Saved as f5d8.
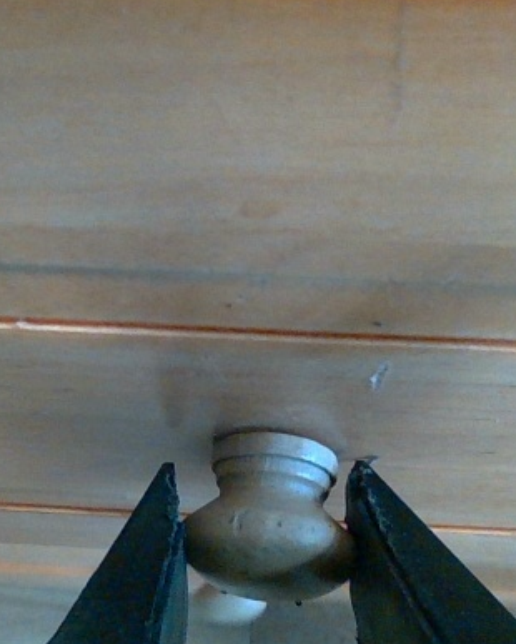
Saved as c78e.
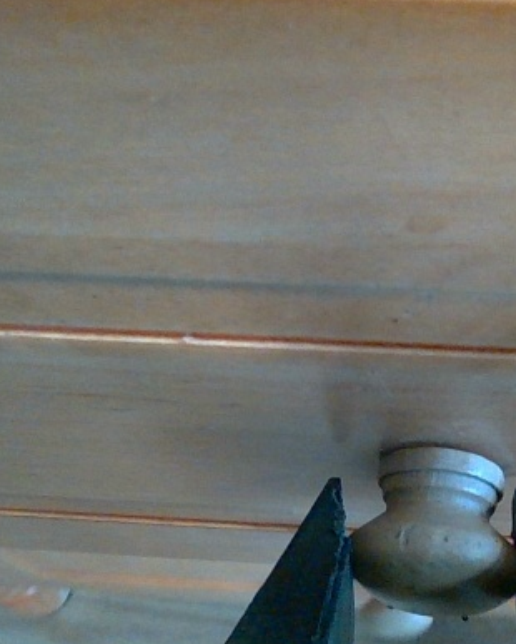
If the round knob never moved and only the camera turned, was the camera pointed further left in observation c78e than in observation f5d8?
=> yes
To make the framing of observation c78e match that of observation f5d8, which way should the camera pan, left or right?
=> right
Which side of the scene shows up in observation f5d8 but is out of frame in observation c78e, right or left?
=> right
